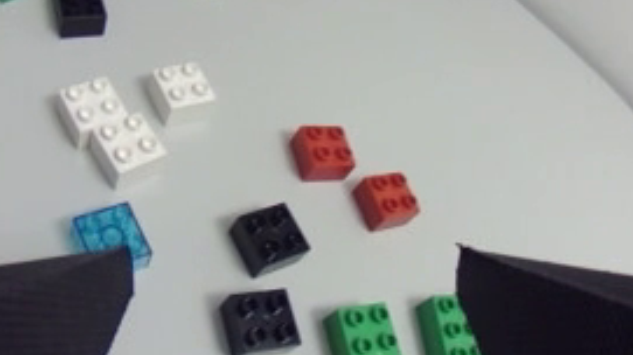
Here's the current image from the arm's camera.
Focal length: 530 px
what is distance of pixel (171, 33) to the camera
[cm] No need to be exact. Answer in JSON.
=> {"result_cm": 36}
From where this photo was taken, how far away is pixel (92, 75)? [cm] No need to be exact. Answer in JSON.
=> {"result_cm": 31}
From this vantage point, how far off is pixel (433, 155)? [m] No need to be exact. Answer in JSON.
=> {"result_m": 0.41}
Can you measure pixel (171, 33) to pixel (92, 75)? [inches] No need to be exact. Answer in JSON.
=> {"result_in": 3}
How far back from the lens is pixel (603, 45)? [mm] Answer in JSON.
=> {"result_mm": 651}
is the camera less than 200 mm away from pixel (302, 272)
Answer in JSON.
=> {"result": false}
